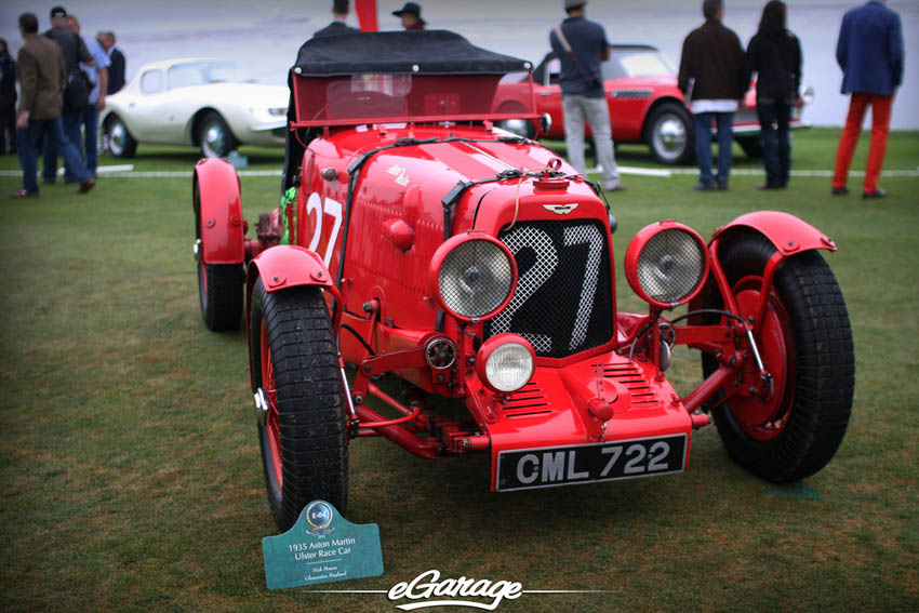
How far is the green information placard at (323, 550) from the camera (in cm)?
279.1
